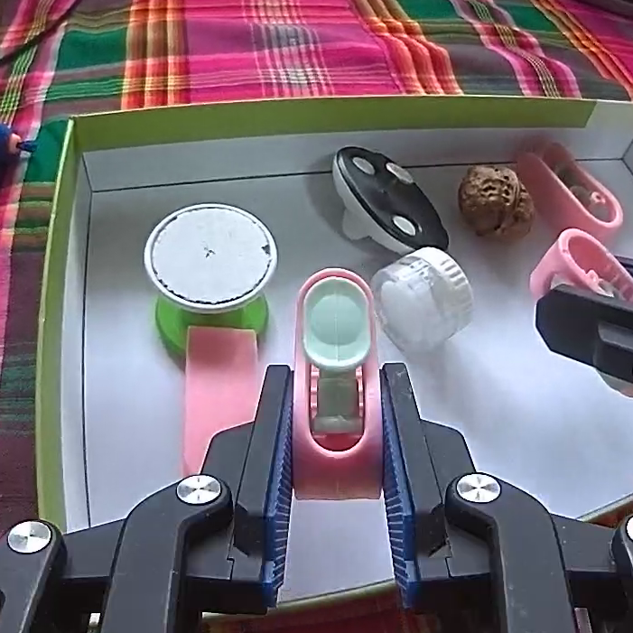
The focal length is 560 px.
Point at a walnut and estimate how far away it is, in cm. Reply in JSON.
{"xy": [497, 207], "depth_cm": 18.0}
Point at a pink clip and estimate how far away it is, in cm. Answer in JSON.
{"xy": [567, 194], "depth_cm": 19.4}
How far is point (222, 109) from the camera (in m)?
0.174
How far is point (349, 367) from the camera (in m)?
0.110
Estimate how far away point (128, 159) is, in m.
0.178
